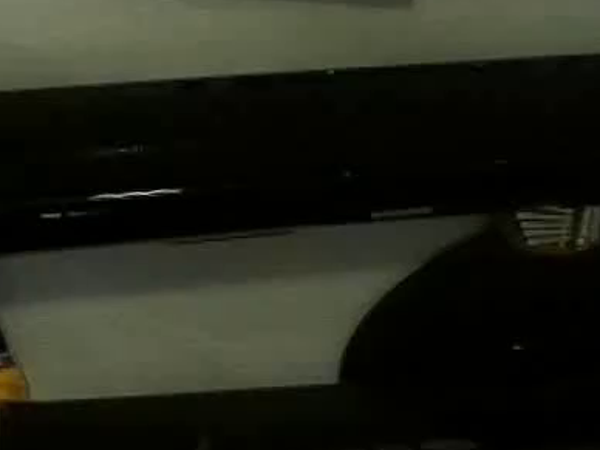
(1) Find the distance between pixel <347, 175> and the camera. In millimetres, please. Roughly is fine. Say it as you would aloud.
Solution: Five hundred thirty-six millimetres.
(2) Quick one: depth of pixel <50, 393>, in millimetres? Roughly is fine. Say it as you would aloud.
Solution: Six hundred forty-two millimetres.
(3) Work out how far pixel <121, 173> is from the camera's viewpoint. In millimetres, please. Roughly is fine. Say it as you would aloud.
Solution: Five hundred nineteen millimetres.
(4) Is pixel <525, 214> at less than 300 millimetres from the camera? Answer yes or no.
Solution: No.
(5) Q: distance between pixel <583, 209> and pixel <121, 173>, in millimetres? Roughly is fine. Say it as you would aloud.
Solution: Two hundred sixty millimetres.
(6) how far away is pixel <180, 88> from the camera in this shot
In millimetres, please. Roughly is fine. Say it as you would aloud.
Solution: Five hundred fifty-one millimetres.
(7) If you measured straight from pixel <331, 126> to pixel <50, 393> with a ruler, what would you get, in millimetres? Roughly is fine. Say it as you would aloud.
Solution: Two hundred thirty-three millimetres.
